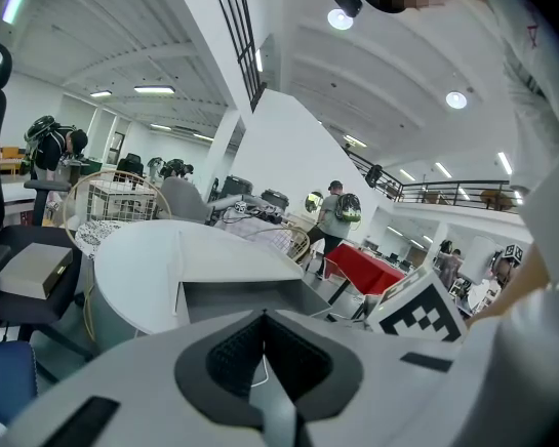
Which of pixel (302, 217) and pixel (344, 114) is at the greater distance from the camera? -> pixel (344, 114)
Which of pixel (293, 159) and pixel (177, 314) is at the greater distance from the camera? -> pixel (293, 159)
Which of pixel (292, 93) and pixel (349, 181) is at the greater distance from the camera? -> pixel (292, 93)
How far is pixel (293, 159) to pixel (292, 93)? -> approximately 464 cm
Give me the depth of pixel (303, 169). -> approximately 380 cm
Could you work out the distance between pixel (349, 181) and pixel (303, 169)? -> approximately 126 cm
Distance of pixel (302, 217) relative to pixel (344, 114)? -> approximately 576 cm
